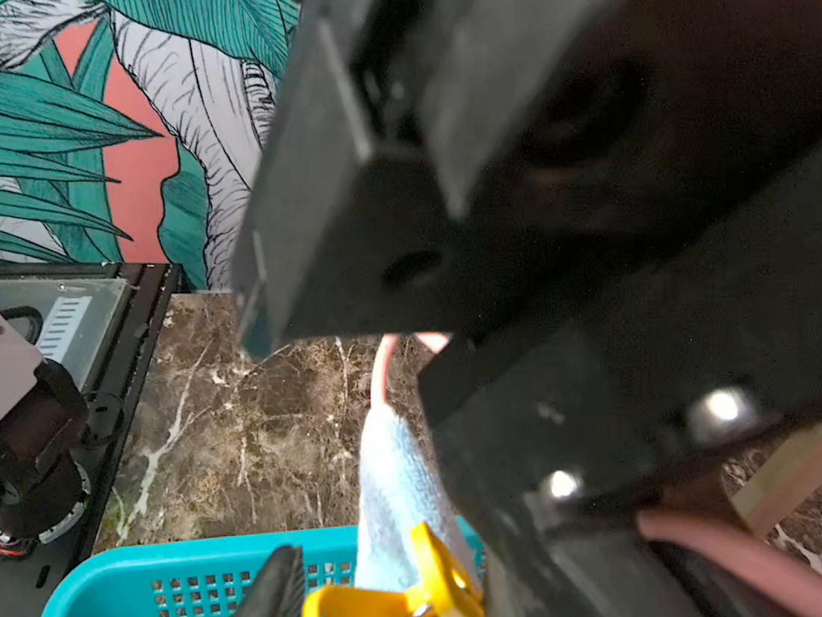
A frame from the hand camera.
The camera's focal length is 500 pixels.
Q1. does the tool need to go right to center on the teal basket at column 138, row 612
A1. no

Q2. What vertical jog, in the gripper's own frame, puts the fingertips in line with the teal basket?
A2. down: 22.2 centimetres

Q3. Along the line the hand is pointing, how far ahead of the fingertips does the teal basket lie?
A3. around 12.9 centimetres

